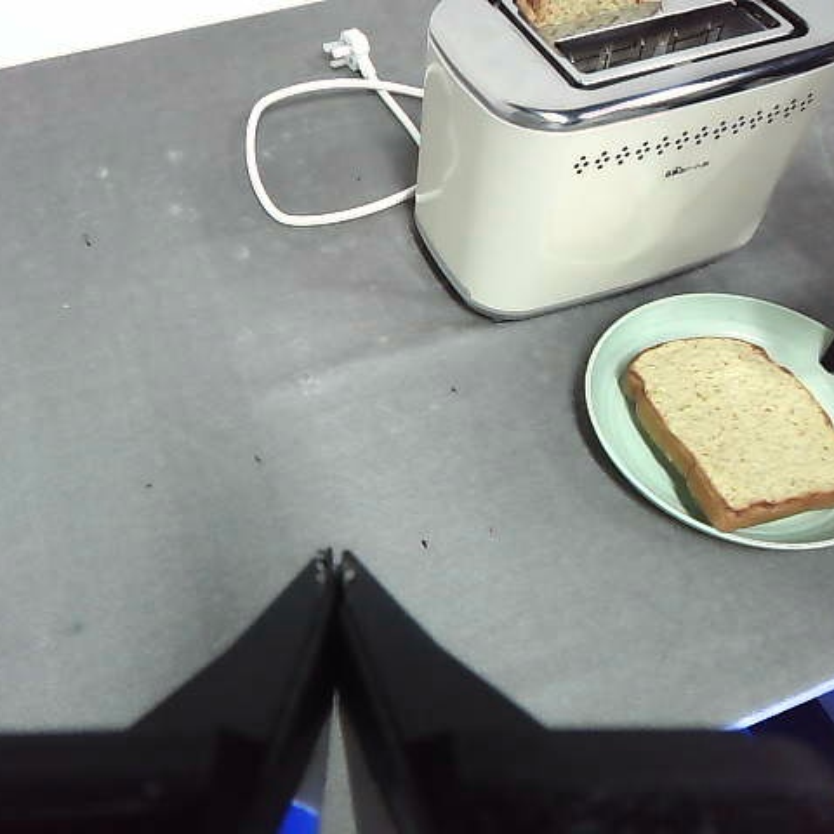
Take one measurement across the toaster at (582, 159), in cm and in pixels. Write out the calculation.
True size ~ 24.4 cm
Endpoints: (417, 159), (789, 159)
Size in the image = 789 - 417 = 372 px
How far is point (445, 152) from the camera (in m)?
0.524
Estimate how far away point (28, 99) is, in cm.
76.3
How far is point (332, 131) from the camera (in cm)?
72.2
